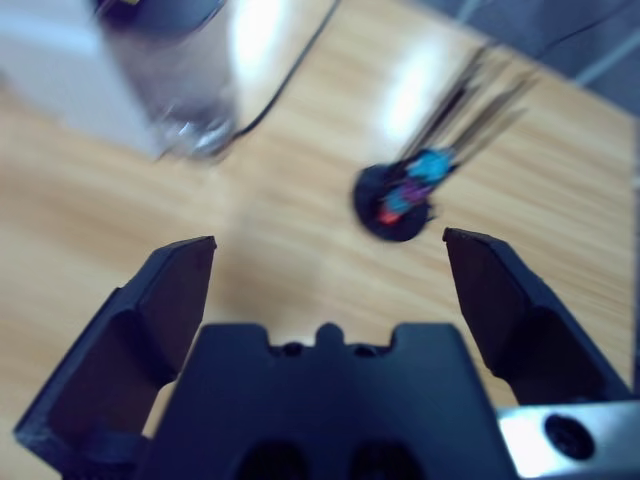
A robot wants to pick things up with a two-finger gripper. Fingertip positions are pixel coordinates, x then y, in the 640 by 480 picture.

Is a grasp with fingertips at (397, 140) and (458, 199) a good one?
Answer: Yes

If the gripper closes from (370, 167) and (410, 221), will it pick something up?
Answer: No

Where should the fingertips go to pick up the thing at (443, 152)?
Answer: [[403, 147], [445, 199]]

